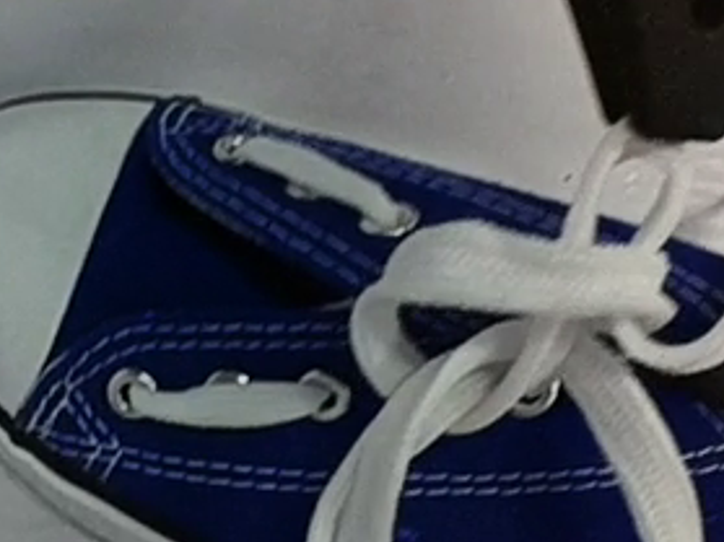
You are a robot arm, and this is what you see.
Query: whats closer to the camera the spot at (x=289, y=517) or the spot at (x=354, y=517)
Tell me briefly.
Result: The spot at (x=354, y=517).
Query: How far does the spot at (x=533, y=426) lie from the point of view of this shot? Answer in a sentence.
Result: It's about 5.7 in away.
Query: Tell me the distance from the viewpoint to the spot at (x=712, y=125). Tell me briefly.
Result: About 4.5 in.
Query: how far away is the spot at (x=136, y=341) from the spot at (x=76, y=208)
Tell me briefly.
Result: Straight line: 1.1 in.
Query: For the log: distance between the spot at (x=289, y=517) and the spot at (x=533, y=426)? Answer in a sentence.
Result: It comes to 1.8 in.
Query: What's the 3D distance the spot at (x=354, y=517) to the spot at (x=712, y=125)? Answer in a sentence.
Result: It's about 3.0 in.
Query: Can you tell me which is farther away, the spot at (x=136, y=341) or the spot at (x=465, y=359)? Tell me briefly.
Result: the spot at (x=136, y=341)
